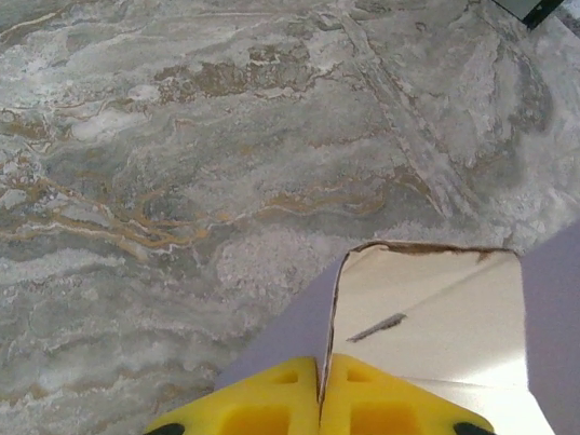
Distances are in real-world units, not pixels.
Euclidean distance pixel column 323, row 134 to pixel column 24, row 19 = 18.5 centimeters.
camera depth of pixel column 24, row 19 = 24.3 centimeters.
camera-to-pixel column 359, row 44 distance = 34.2 centimeters.
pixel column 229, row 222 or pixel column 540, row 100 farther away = Pixel column 540, row 100.
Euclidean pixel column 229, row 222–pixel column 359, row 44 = 20.0 centimeters.
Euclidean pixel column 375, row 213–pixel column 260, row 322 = 10.7 centimeters.
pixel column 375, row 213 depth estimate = 27.5 centimeters.
